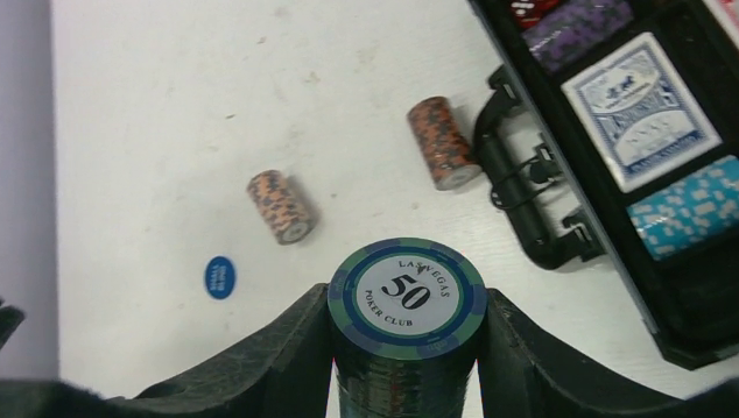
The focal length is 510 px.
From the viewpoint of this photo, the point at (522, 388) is 8.1 cm away.
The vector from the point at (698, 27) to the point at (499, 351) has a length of 32.3 cm.
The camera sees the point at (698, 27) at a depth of 31.7 cm.
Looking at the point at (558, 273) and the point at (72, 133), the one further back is the point at (72, 133).
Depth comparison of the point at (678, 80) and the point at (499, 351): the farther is the point at (678, 80).
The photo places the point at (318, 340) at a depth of 12.0 cm.
